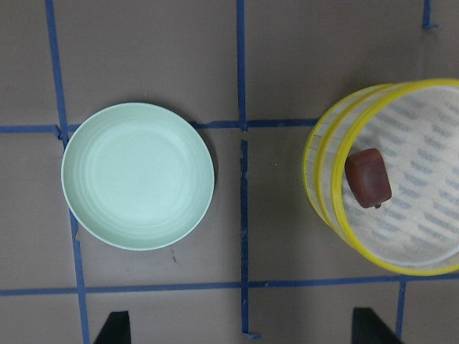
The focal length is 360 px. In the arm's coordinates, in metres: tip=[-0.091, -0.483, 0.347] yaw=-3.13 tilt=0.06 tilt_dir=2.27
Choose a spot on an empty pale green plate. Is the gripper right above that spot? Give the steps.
Empty pale green plate: pixel (139, 176)
Spot straight below the gripper: (212, 193)
Gap right in the image ≈ -0.100 m
Gap up in the image ≈ 0.023 m
Image right, in the arm's axes = (cos(yaw), sin(yaw)) = (cos(-3.13), sin(-3.13)) = (-1.000, -0.012)
Image up, in the arm's axes = (-sin(yaw), cos(yaw)) = (0.012, -1.000)
Move = gap right · image right + gap up · image up = -0.100 · (-1.000, -0.012) + 0.023 · (0.012, -1.000) = (0.100, -0.022) m
Target = tip + move = (-0.091, -0.483) + (0.100, -0.022) = (0.009, -0.505) m
Distance to move = √(0.100² + (-0.022)²) = 0.102 m
Lined up (within 0.02 m)? 0.102 ≥ 0.02, so no
